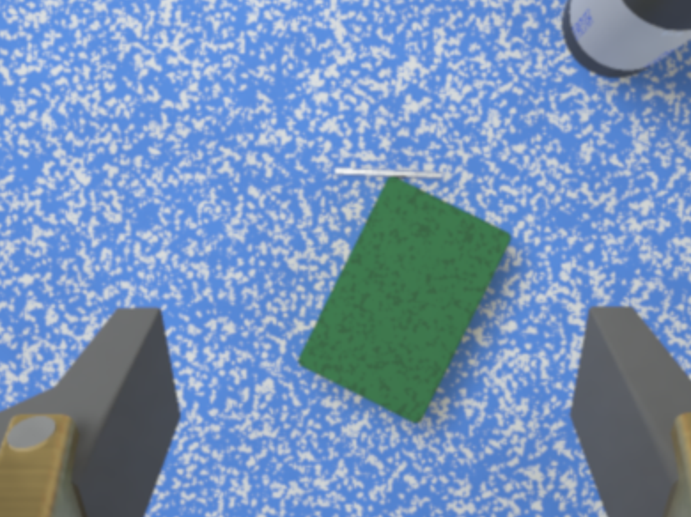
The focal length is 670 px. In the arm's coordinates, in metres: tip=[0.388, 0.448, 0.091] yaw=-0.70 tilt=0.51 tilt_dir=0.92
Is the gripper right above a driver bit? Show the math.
Driver bit: at (388, 172)
Spot straight below the gripper: (387, 286)
Error right in the picture ≈ 0.001 m
Error up in the picture ≈ 0.050 m
Picture right, in the arm's axes = (cos(yaw), sin(yaw)) = (cos(-0.70), sin(-0.70)) = (0.765, -0.644)
Picture up, in the arm's axes = (-sin(yaw), cos(yaw)) = (0.644, 0.765)
Move = error right * picture right + error up * picture up = 0.001 * (0.765, -0.644) + 0.050 * (0.644, 0.765) = (0.033, 0.038) m
Target = tip + move = (0.388, 0.448) + (0.033, 0.038) = (0.421, 0.486) m
Length of the move = sqrt(0.033^2 + 0.038^2) = 0.050 m
Lined up (within 0.02 m)? 0.050 >= 0.02, so no
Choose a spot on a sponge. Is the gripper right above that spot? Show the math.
Sponge: at (404, 300)
Spot straight below the gripper: (387, 286)
Error right in the picture ≈ 0.007 m
Error up in the picture ≈ -0.006 m
Picture right, in the arm's axes = (cos(yaw), sin(yaw)) = (cos(-0.70), sin(-0.70)) = (0.765, -0.644)
Picture up, in the arm's axes = (-sin(yaw), cos(yaw)) = (0.644, 0.765)
Move = error right * picture right + error up * picture up = 0.007 * (0.765, -0.644) + (-0.006) * (0.644, 0.765) = (0.001, -0.009) m
Target = tip + move = (0.388, 0.448) + (0.001, -0.009) = (0.389, 0.439) m
Length of the move = sqrt(0.001^2 + (-0.009)^2) = 0.009 m
Lined up (within 0.02 m)? 0.009 < 0.02, so yes
